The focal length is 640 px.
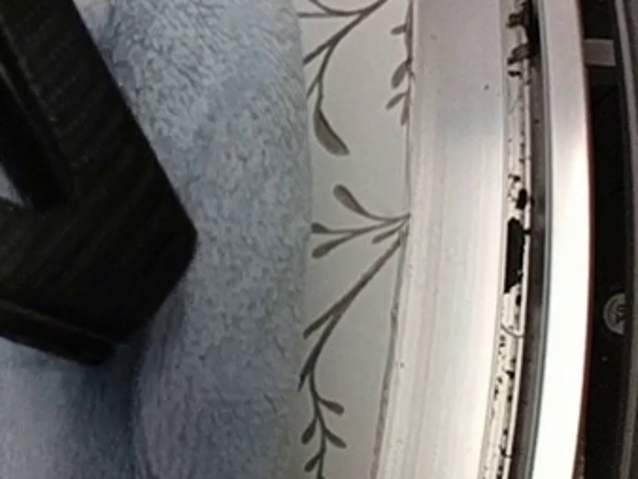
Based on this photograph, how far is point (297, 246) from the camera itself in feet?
0.320

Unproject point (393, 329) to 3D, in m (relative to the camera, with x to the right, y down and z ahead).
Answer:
(0.013, 0.015, 0.110)

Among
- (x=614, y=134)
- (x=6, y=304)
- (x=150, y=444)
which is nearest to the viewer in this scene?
(x=6, y=304)

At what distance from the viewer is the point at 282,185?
9.8 centimetres

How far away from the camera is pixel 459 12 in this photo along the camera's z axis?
0.443ft

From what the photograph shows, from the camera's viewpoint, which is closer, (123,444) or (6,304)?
(6,304)

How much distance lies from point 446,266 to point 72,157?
0.075m

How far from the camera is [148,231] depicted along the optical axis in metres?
0.068

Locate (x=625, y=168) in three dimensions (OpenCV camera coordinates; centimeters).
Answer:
(6.6, -1.4, 12.7)

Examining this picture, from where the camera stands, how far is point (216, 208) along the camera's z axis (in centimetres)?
9.6

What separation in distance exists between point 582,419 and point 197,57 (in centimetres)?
9.9

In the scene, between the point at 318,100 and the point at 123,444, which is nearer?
the point at 123,444

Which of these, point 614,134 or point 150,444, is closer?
point 150,444

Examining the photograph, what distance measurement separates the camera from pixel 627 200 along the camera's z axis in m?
0.126

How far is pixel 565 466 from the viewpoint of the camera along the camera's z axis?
11.6cm

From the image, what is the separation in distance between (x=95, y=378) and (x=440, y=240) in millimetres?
67

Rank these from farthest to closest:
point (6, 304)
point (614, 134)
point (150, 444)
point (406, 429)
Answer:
point (614, 134), point (406, 429), point (150, 444), point (6, 304)

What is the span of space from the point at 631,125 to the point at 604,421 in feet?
0.201

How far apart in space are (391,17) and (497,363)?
7.2 centimetres

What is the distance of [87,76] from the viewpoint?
0.065m

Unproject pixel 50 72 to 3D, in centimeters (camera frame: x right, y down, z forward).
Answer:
(-2.8, -1.8, 6.3)

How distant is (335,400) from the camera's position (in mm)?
109

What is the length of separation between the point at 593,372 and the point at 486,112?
5.8 centimetres
